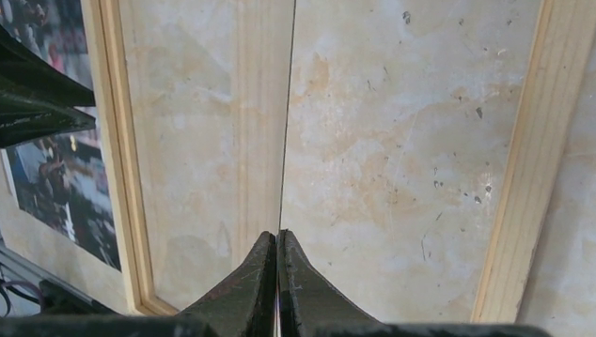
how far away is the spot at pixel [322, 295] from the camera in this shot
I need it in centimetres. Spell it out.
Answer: nine centimetres
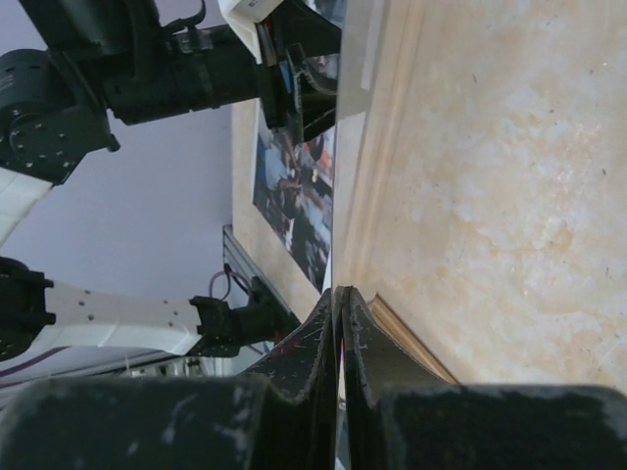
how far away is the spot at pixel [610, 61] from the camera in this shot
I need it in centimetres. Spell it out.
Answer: twenty centimetres
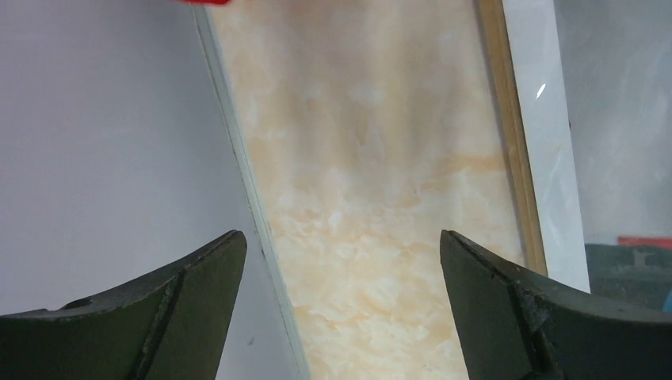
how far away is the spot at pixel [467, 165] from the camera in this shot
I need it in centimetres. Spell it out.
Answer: seventeen centimetres
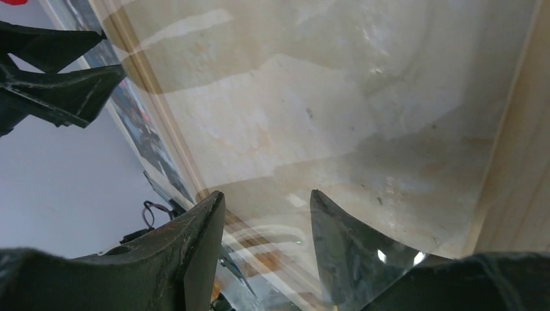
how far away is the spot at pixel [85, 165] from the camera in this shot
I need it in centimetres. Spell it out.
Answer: seventy-six centimetres
